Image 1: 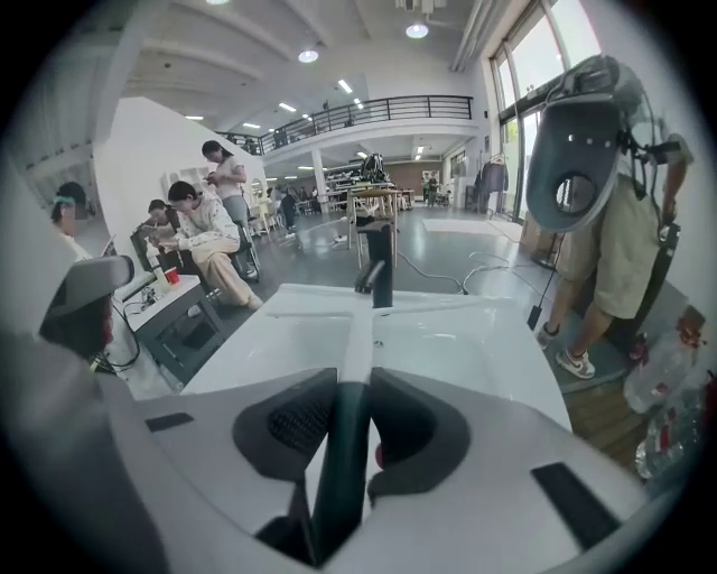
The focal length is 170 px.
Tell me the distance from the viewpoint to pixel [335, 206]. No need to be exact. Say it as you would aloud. five hundred forty-nine centimetres
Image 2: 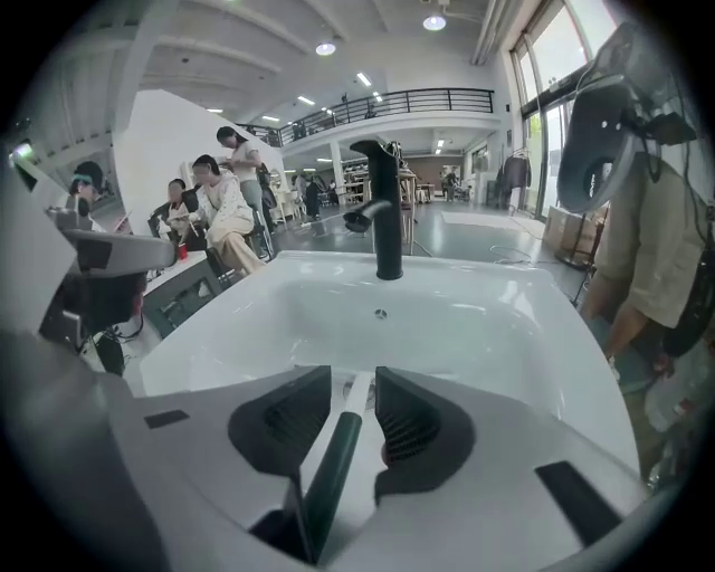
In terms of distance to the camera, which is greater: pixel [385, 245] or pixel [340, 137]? pixel [340, 137]
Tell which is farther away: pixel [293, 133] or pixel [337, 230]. pixel [293, 133]
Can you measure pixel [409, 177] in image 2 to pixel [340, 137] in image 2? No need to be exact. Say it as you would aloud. five hundred fifteen centimetres
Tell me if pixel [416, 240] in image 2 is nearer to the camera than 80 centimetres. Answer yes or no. no
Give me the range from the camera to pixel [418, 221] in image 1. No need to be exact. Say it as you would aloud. three hundred thirteen centimetres
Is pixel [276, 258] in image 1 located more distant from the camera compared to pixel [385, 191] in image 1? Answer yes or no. yes
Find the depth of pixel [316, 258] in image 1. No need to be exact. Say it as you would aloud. two hundred centimetres
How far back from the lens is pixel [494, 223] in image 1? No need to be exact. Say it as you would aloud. two hundred eighty-two centimetres
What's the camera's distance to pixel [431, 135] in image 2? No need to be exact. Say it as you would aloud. three hundred ninety-four centimetres
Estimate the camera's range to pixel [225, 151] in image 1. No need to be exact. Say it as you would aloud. one hundred twelve centimetres
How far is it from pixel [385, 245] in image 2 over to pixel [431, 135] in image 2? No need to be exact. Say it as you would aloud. six hundred twenty-five centimetres
